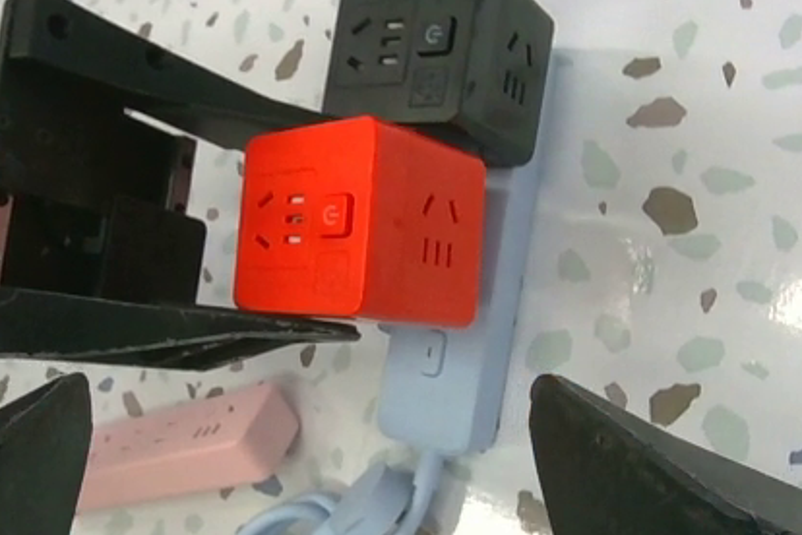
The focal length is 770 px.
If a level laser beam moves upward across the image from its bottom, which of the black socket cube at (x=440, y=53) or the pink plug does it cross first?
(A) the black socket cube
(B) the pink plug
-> (B) the pink plug
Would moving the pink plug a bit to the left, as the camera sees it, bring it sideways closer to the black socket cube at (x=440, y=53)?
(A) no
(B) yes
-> (A) no
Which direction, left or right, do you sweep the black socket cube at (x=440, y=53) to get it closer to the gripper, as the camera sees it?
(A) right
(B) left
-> (B) left
